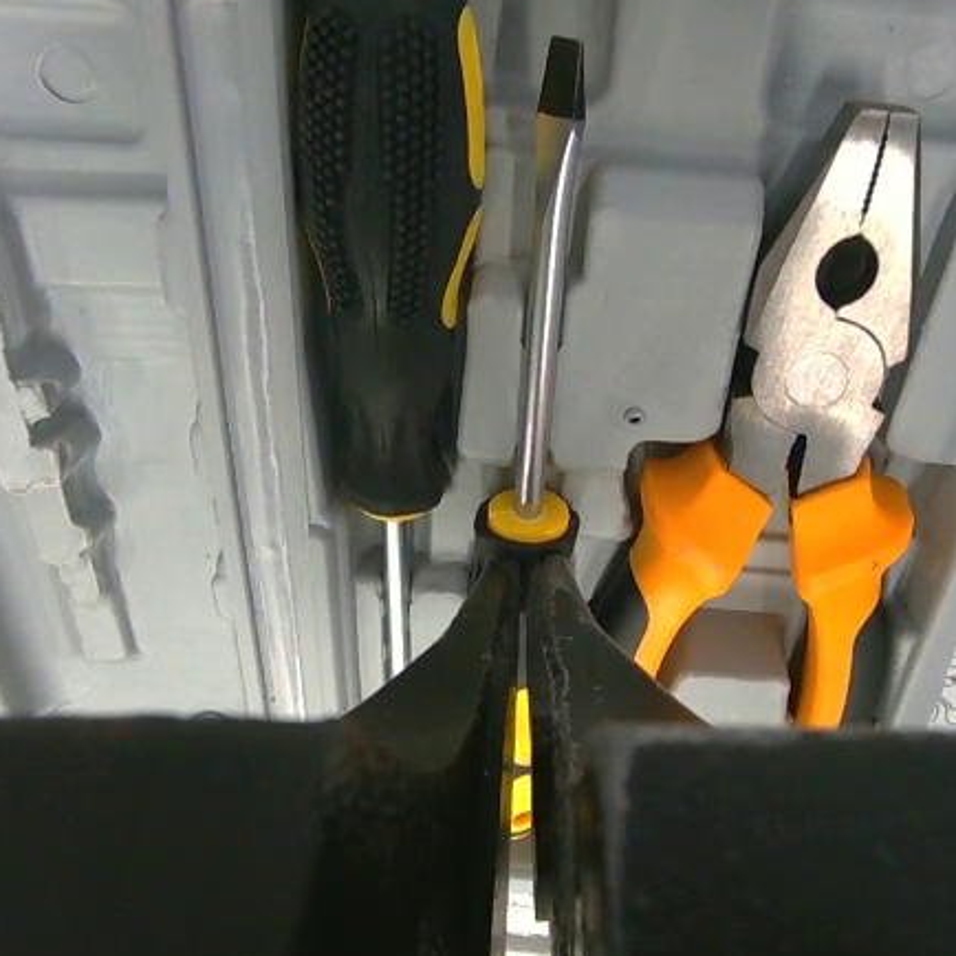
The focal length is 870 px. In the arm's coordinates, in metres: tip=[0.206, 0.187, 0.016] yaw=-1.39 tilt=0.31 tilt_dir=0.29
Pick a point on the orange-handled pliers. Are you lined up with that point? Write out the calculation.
Orange-handled pliers: at (831, 302)
Where the gripper would land: (526, 526)
Offset right in the image ~ 0.045 m
Offset up in the image ~ 0.050 m
Image right, in the arm's axes = (cos(yaw), sin(yaw)) = (cos(-1.39), sin(-1.39)) = (0.180, -0.984)
Image up, in the arm's axes = (-sin(yaw), cos(yaw)) = (0.984, 0.180)
Move = offset right * image right + offset up * image up = 0.045 * (0.180, -0.984) + 0.050 * (0.984, 0.180) = (0.057, -0.035) m
Target = tip + move = (0.206, 0.187) + (0.057, -0.035) = (0.263, 0.152) m
Distance to move = sqrt(0.057**2 + (-0.035)**2) = 0.067 m
Lined up (within 0.02 m)? 0.067 >= 0.02, so no
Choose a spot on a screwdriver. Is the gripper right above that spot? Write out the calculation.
Screwdriver: at (390, 150)
Where the gripper would land: (526, 526)
Offset right in the image ~ -0.015 m
Offset up in the image ~ 0.072 m
Image right, in the arm's axes = (cos(yaw), sin(yaw)) = (cos(-1.39), sin(-1.39)) = (0.180, -0.984)
Image up, in the arm's axes = (-sin(yaw), cos(yaw)) = (0.984, 0.180)
Move = offset right * image right + offset up * image up = -0.015 * (0.180, -0.984) + 0.072 * (0.984, 0.180) = (0.068, 0.028) m
Target = tip + move = (0.206, 0.187) + (0.068, 0.028) = (0.274, 0.215) m
Distance to move = sqrt(0.068**2 + 0.028**2) = 0.074 m
Lined up (within 0.02 m)? 0.074 >= 0.02, so no
